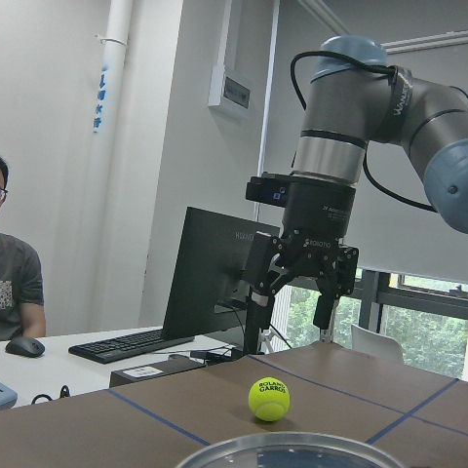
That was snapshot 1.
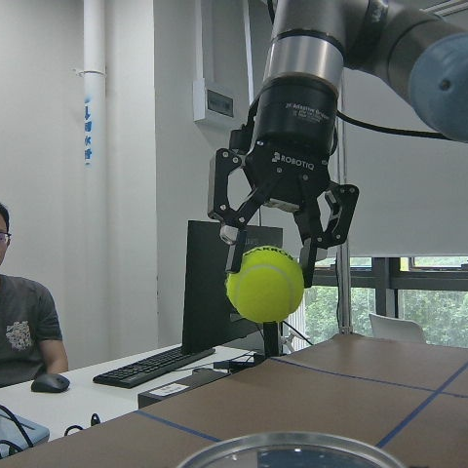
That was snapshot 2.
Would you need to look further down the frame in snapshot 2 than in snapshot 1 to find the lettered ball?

no

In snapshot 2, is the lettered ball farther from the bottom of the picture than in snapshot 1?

yes

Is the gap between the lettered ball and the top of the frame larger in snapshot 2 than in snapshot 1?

no

